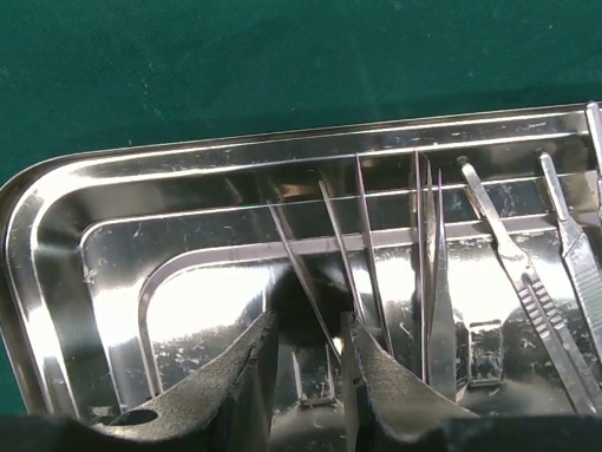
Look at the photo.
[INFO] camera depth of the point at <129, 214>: 14.8 centimetres
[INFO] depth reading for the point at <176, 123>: 14.1 centimetres
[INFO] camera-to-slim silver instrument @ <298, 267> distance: 15.0 centimetres
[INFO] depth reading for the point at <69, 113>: 14.1 centimetres
